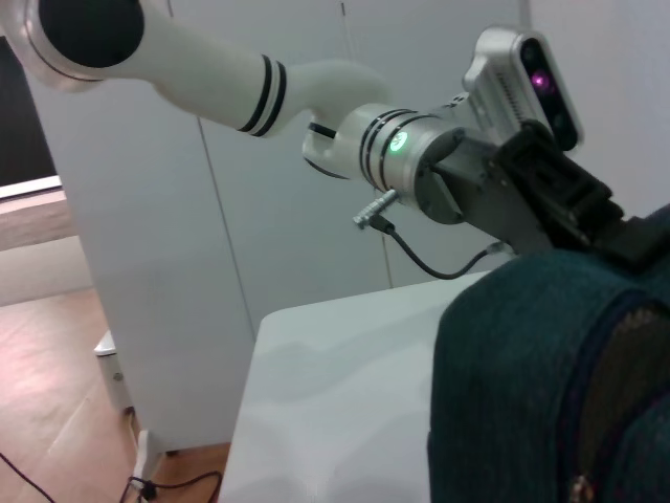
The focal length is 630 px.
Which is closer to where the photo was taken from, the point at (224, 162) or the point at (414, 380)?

point at (414, 380)

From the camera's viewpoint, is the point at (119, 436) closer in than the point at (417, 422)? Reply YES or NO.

NO

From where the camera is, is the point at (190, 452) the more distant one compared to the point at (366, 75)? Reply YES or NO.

YES

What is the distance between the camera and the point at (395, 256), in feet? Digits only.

4.9

